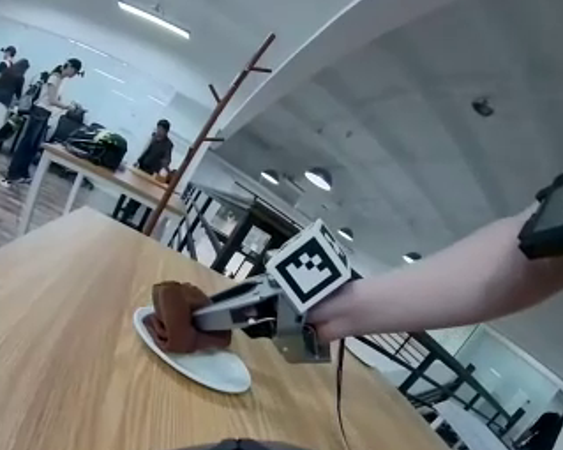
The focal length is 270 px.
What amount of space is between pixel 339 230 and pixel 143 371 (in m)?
6.52

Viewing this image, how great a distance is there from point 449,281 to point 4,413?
0.40 m

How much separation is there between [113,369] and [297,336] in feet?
0.68

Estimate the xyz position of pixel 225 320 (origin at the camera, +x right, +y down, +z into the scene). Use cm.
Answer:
(-6.5, 11.0, 29.2)

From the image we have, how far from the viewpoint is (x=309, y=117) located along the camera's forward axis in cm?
519.1

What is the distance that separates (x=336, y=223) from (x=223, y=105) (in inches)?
220.74

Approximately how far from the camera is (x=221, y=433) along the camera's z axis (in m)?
0.20

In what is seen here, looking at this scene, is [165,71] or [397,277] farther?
[165,71]

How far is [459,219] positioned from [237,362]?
6162 mm

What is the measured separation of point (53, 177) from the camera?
3.61m

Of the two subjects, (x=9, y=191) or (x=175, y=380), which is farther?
(x=9, y=191)

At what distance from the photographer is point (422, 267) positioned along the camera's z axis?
0.915 ft

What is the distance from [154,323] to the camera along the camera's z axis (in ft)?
0.93

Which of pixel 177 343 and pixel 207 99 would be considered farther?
pixel 207 99

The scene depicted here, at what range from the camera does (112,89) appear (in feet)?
14.77

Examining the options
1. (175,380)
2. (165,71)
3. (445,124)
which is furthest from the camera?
(165,71)

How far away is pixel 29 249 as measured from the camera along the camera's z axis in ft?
0.92

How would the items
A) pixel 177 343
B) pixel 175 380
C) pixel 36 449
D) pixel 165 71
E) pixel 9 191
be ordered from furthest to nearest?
pixel 165 71
pixel 9 191
pixel 177 343
pixel 175 380
pixel 36 449

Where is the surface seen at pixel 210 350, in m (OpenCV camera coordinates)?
(-0.096, 0.172, 0.331)

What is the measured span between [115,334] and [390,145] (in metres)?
5.21

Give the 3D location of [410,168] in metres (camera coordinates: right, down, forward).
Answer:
(2.346, -1.101, 4.960)

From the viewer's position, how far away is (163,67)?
186.10 inches

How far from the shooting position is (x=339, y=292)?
292 mm
